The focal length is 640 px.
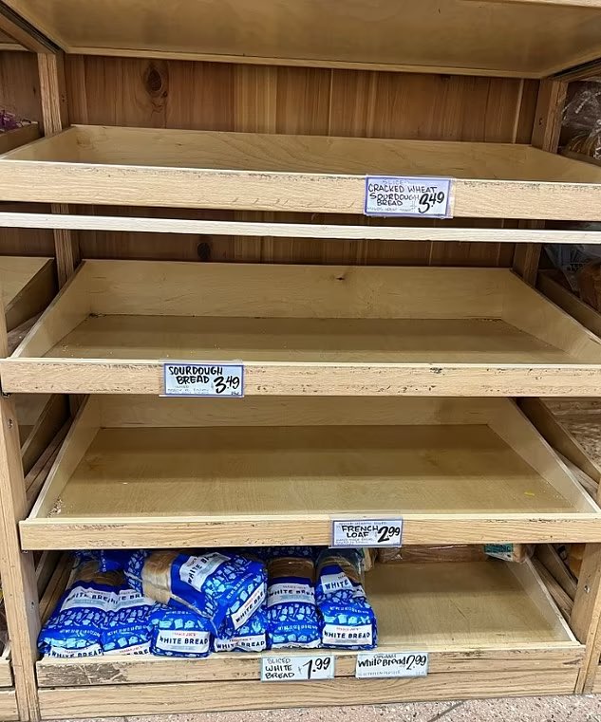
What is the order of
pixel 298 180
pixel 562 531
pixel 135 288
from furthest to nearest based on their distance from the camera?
1. pixel 135 288
2. pixel 562 531
3. pixel 298 180

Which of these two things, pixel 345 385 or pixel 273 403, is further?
pixel 273 403

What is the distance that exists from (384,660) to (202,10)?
1346 millimetres

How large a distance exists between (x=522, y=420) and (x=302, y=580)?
664 millimetres

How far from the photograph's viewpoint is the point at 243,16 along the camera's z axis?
1201 mm

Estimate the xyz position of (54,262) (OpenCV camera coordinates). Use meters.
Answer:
(-0.59, -0.24, 1.54)

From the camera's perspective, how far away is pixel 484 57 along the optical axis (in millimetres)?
1438

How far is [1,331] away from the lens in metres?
1.12

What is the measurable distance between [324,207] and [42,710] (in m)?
1.17

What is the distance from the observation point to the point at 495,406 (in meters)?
1.73

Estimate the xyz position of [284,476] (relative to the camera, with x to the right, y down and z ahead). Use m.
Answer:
(-0.04, 0.26, 1.44)

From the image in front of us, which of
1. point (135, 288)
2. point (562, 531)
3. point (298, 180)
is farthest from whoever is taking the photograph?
point (135, 288)

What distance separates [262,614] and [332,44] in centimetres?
122

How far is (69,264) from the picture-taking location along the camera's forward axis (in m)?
1.53

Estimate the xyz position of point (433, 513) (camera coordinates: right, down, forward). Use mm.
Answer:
(272, 313, 1308)

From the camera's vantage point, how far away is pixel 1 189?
3.27ft

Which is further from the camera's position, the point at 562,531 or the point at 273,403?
the point at 273,403

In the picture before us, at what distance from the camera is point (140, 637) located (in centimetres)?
133

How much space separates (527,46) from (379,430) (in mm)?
956

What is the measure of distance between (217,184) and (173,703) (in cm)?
107

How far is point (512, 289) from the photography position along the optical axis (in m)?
1.63

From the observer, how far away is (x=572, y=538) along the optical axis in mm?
1302

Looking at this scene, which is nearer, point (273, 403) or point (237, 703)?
point (237, 703)
